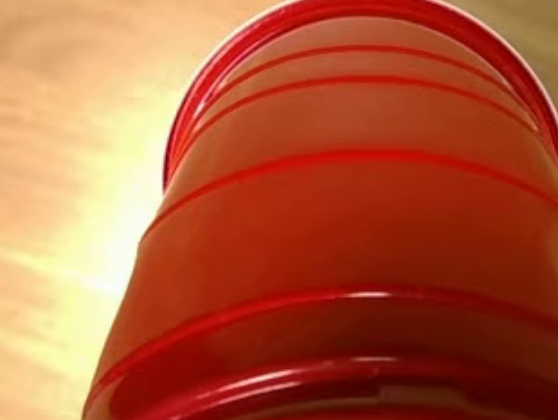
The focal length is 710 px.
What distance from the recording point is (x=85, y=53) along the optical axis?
30.3 centimetres

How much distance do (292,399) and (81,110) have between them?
26.2 cm

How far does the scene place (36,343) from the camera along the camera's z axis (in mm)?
332

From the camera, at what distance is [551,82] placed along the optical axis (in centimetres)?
28.2

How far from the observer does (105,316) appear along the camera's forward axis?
326 millimetres

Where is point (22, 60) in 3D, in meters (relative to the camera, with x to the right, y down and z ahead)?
(-0.105, -0.062, 0.306)

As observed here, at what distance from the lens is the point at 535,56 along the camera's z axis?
281mm

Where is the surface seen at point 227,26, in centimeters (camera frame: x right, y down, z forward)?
(-2.0, -7.5, 29.3)

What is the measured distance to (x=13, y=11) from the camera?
302mm

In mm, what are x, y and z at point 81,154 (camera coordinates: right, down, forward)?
(-83, -24, 312)

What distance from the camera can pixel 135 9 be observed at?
0.296 meters

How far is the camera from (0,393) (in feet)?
1.113

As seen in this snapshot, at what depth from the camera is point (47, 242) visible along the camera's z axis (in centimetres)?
32.2
